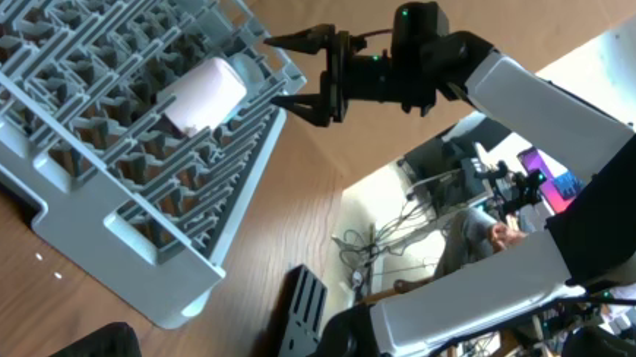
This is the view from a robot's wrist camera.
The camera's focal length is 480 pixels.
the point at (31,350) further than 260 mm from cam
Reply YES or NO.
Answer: YES
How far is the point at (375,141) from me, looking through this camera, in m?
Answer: 0.991 m
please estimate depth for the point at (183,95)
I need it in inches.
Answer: 21.8 in
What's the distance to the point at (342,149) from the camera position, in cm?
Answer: 100.8 cm
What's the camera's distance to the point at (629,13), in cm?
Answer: 79.7 cm
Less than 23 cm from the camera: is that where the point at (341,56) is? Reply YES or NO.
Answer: NO
